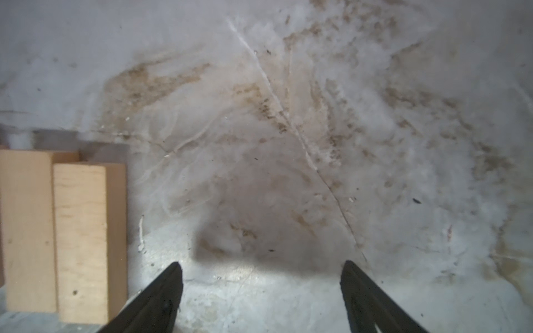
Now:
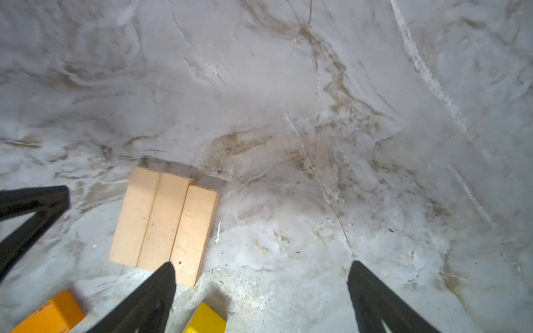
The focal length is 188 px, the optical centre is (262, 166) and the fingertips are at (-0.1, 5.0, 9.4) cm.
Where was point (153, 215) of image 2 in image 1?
[7, 226]
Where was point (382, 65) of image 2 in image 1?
out of view
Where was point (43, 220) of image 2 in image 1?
out of view
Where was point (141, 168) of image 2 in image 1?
out of view
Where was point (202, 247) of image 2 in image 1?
[105, 261]
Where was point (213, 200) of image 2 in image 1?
[102, 182]
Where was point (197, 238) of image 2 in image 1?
[93, 249]
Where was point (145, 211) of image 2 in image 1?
out of view
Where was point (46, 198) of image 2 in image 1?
out of view
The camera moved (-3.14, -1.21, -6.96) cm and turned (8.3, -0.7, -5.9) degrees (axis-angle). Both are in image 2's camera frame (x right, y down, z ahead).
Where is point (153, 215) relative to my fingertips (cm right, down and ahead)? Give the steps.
Match in image 1: (7, 226)
Lens distortion: small
Corrected for the turn = (7, 226) rotated by (-8.3, 0.7, 5.9) degrees = (-5, 228)
Shift in x = -5 − 153 = -158 px
Pixels from centre = -5 − 262 = -267 px
Depth = (focal length × move right − pixels from centre × move ahead) / shift = (188 × (-3.14) − (-267) × (-6.96)) / (-158) = (-590.32 − 1858.32) / (-158) = -2448.64 / (-158) = 15.5 cm
Right of the camera ≈ -8.9 cm
Down from the camera ≈ 3.8 cm
From the fingertips = (right, down, depth) − fingertips = (-8.9, 3.8, 15.5) − (-0.1, 5.0, 9.4) = (-8.8, -1.2, 6.1) cm
Between the fingers? no
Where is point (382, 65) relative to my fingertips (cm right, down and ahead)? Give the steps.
Match in image 1: out of view, so can't triangulate
Depth by eye ≈ 18.0 cm
Right of the camera ≈ 11.5 cm
Down from the camera ≈ -9.0 cm
From the fingertips = (right, down, depth) − fingertips = (11.5, -9.0, 18.0) − (-0.1, 5.0, 9.4) = (11.6, -14.0, 8.6) cm
Between the fingers? no
